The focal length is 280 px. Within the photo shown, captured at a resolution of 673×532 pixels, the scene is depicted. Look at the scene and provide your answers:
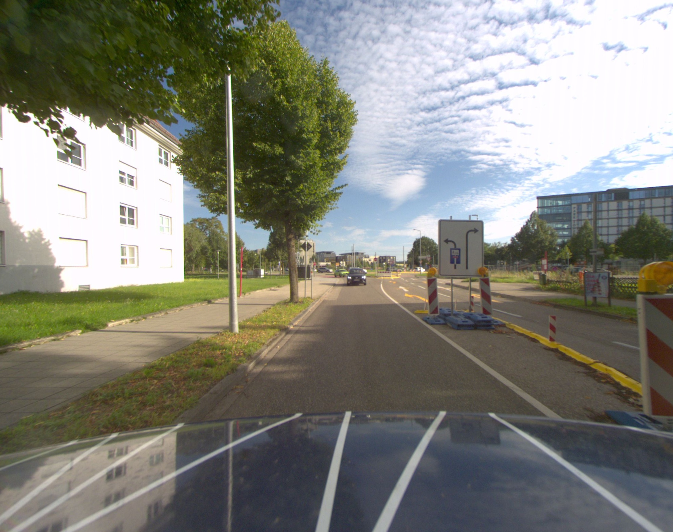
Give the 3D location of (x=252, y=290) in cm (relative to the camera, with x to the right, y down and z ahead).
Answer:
(-505, 153, 1722)

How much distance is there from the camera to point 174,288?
18.5 meters

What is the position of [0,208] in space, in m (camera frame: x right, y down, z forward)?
(-14.20, -2.43, 12.59)

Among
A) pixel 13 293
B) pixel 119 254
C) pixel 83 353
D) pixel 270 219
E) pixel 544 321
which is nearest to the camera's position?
pixel 83 353

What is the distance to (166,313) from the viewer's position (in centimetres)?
914

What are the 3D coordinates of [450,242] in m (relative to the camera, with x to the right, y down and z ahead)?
(3.18, -0.64, 7.61)

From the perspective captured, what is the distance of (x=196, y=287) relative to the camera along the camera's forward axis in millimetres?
19551

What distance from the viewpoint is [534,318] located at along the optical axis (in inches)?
336

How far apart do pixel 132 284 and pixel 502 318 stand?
22044mm

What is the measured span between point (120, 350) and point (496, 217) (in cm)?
903

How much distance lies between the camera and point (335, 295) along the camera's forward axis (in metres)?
17.5

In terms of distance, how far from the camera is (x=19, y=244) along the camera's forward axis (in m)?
13.2

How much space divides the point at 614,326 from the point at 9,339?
47.3 feet

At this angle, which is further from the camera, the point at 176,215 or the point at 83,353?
the point at 176,215

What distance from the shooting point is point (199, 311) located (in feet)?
34.2

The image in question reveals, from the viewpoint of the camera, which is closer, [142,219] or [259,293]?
[259,293]

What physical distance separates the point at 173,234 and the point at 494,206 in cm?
2463

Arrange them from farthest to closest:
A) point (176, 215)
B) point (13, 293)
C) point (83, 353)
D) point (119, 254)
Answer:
point (176, 215) → point (119, 254) → point (13, 293) → point (83, 353)

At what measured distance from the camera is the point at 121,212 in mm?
19063

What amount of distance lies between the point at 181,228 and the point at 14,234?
12.4 metres

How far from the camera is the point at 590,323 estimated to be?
303 inches

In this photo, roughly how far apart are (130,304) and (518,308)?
47.7 ft

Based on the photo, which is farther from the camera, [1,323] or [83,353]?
[1,323]
